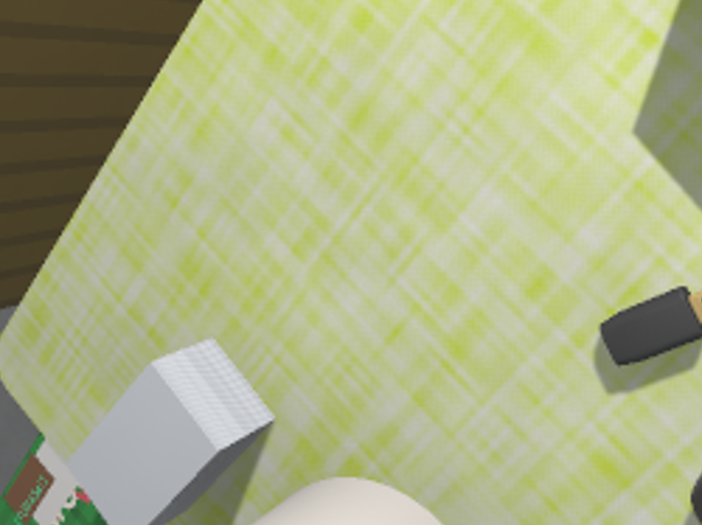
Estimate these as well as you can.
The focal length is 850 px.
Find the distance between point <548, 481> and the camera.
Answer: 25.0 centimeters.
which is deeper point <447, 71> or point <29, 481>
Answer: Point <29, 481>.
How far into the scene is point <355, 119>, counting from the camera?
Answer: 26.2 centimeters.
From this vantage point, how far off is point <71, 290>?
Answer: 34.1 centimeters.
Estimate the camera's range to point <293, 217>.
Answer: 28.1 centimeters.
